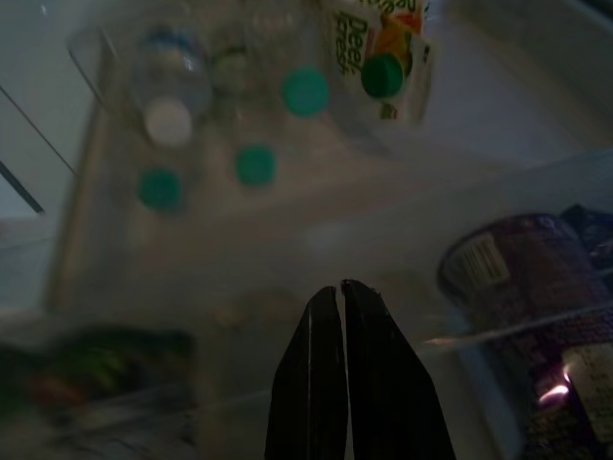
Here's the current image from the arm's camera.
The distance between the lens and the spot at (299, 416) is seven centimetres.
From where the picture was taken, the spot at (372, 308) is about nine centimetres away.
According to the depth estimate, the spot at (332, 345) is eight centimetres from the camera.
